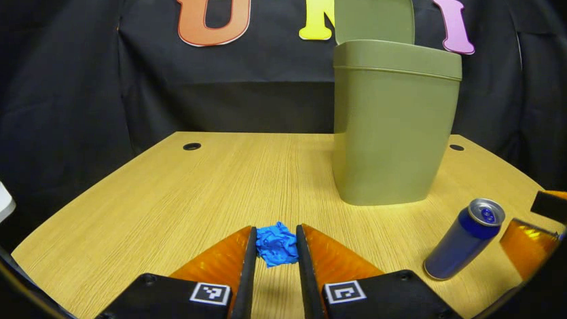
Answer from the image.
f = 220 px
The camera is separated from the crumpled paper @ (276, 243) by 13.0 cm.
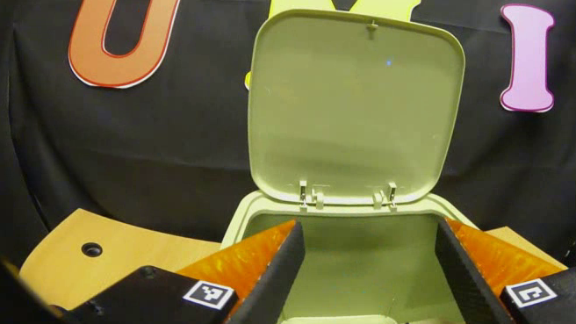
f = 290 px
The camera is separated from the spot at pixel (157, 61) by 49.5 cm.
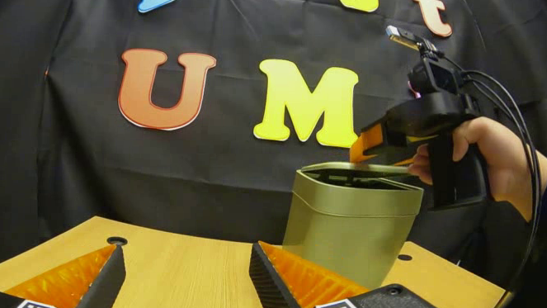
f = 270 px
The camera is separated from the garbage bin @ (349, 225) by 33.5 cm.
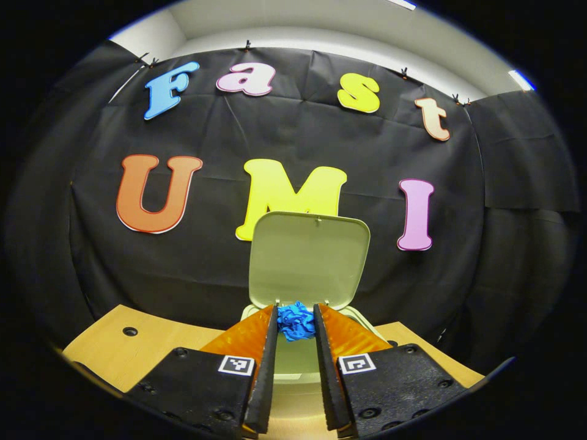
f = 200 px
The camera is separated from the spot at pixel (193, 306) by 52.5 cm.
